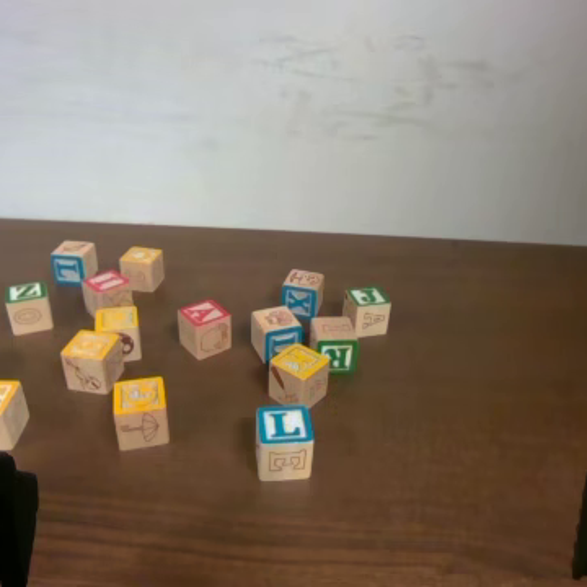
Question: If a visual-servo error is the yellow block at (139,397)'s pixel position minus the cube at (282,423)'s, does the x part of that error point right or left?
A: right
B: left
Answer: B

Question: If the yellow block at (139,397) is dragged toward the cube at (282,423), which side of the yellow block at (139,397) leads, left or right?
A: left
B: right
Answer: B

